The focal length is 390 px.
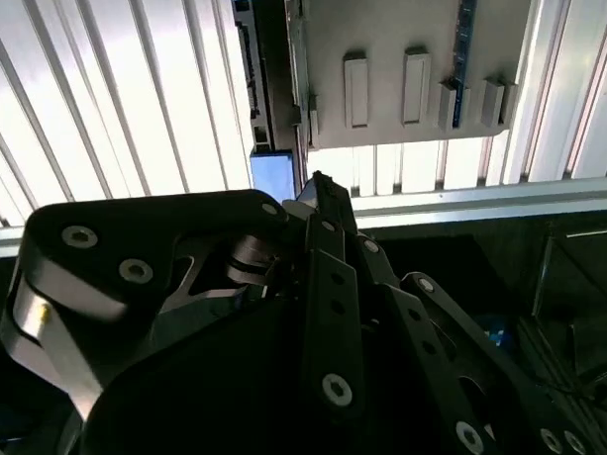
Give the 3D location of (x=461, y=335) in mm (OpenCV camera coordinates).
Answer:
(44, 30, 110)

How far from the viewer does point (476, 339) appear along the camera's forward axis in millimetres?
107

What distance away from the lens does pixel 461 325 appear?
0.11 m

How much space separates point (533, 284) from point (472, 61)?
4.205ft

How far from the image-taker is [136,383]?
60mm

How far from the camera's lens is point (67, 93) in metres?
0.33

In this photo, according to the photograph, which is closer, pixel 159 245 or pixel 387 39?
pixel 159 245

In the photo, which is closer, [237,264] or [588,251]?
[237,264]

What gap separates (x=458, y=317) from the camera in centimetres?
11.4

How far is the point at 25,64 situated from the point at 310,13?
9.23 inches

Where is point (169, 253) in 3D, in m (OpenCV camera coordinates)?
(-0.029, 0.006, 0.085)

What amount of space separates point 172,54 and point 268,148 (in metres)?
0.18

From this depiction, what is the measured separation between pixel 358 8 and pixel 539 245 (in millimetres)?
1350

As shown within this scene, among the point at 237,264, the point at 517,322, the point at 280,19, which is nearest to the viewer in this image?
the point at 237,264

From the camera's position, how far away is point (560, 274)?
1.29m

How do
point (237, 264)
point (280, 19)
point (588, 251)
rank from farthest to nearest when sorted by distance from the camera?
point (588, 251), point (280, 19), point (237, 264)

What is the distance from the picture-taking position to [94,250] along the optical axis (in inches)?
2.98

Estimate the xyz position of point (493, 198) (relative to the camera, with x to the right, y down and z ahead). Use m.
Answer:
(0.185, -0.028, 0.383)

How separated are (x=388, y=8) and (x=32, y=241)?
291 millimetres

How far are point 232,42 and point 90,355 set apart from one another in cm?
28.9

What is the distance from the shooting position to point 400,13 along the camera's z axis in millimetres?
286

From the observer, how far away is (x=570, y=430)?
0.292 feet
